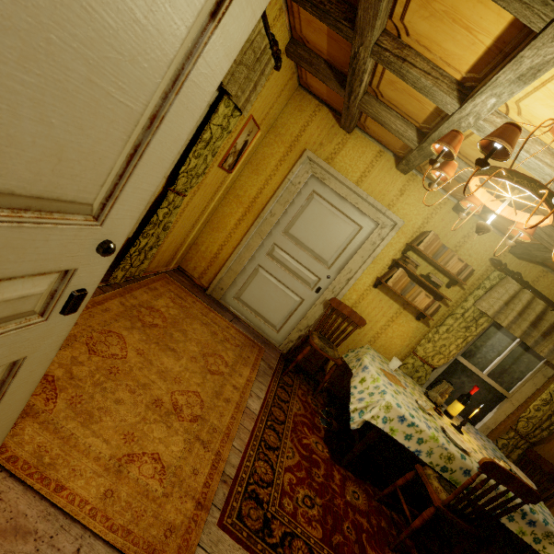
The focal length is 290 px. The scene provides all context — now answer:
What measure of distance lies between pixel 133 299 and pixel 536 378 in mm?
4845

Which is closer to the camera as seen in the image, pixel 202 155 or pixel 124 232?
pixel 124 232

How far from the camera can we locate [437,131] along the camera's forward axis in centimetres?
229

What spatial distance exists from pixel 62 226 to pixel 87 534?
142 cm

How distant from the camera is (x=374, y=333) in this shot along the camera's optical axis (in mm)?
3941

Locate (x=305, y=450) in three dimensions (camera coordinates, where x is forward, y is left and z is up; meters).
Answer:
(2.70, -0.26, -1.59)

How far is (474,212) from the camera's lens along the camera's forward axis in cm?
199

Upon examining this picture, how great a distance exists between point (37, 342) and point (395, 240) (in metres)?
3.65

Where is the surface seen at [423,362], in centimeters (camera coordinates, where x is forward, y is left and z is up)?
(373, -186, -108)

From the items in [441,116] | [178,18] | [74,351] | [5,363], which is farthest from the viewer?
[441,116]

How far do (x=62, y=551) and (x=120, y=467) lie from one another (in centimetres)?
40

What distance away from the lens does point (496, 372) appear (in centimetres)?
382

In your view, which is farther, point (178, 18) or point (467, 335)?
point (467, 335)

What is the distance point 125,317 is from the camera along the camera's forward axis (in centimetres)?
263

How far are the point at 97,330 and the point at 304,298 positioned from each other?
2.52 metres

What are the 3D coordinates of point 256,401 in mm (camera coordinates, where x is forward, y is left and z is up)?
(2856, 200, -1210)

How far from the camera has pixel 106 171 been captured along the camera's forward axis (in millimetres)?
731

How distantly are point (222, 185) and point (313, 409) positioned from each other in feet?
9.53

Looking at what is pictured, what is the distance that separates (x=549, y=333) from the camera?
3.42 m

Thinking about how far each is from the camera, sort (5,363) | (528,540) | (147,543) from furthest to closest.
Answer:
(528,540) > (147,543) > (5,363)

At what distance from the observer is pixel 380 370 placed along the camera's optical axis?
316 cm

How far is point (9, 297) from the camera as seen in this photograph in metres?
0.74

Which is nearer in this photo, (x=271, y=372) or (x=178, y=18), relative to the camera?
(x=178, y=18)
